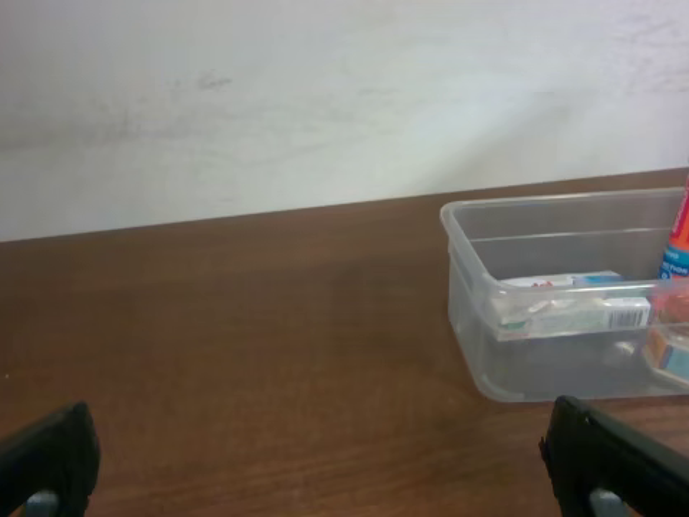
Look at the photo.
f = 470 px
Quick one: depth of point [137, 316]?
Point [137, 316] sits about 17 inches away.
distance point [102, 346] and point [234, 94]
Roughly 13 inches.
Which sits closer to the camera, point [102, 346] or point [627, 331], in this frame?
The closer one is point [627, 331].
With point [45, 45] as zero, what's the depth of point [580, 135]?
The gap is 7 inches.
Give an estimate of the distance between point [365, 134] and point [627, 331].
Around 16 inches, point to point.
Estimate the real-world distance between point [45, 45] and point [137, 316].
Around 13 inches.
